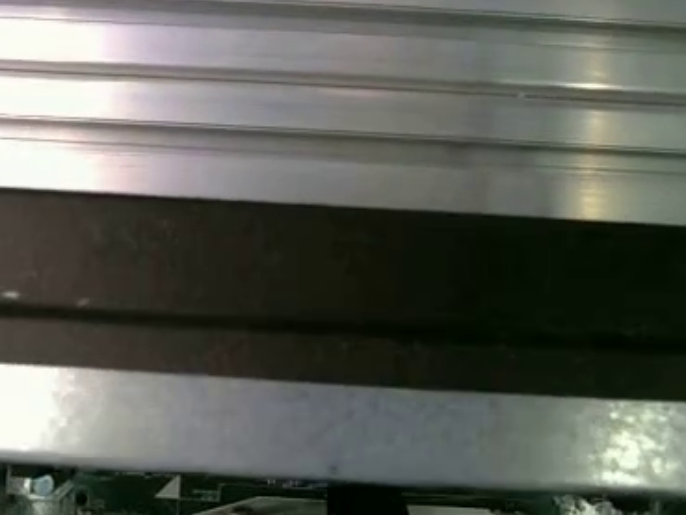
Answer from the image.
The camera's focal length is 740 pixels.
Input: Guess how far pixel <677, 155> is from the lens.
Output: 9.2 in.
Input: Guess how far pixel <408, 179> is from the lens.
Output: 9.2 in.
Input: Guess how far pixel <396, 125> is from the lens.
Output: 9.1 in.
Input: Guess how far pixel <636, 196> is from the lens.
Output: 9.2 in.
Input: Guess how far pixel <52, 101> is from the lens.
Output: 9.0 in.
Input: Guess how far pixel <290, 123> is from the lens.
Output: 9.1 in.
